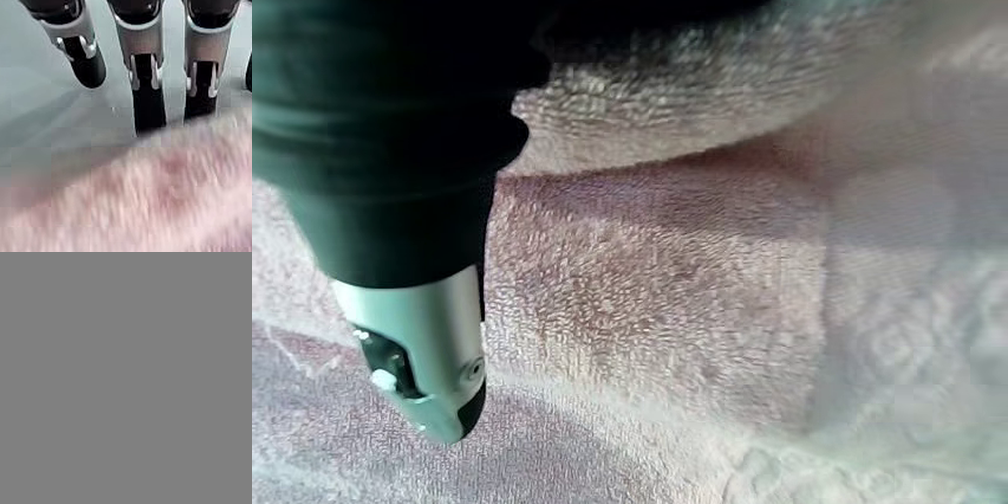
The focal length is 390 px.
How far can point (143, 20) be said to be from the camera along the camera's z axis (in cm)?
12.4

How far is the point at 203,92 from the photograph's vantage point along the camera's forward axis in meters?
0.138

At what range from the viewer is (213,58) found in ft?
0.431

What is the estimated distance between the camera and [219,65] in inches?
5.26
